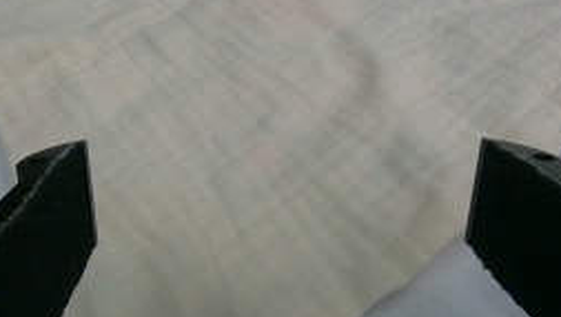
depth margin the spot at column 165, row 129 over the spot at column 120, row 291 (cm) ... 3.5
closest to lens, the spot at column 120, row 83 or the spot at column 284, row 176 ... spot at column 284, row 176
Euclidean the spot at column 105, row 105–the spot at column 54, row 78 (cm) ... 3.3
